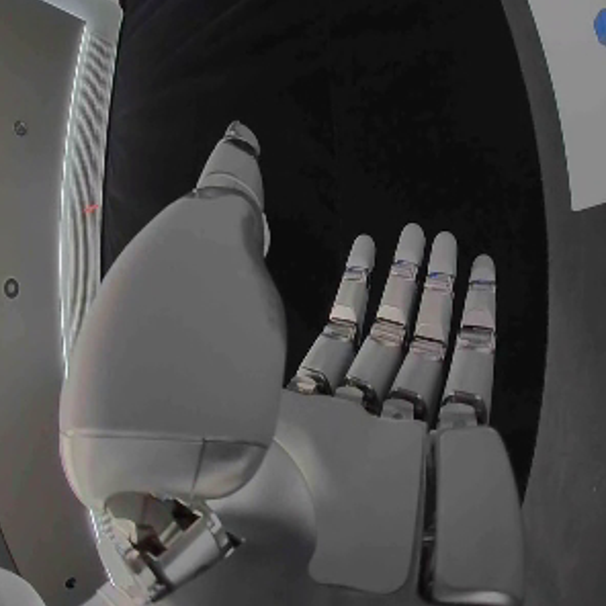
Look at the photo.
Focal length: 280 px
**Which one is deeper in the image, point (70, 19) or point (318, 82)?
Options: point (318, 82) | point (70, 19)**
point (70, 19)

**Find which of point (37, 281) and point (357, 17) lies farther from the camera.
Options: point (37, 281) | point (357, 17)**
point (37, 281)

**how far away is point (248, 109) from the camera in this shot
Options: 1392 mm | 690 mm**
690 mm

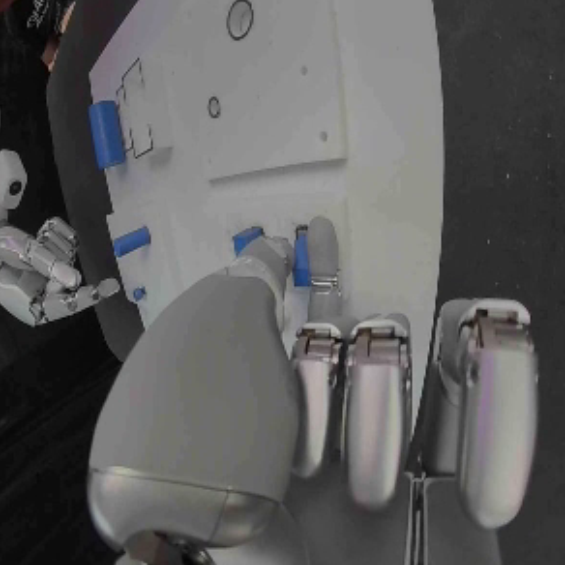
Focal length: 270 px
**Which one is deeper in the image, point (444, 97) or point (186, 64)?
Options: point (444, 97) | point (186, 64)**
point (186, 64)

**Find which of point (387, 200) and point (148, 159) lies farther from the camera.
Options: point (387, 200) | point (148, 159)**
point (148, 159)

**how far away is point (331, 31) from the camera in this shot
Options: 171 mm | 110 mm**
110 mm

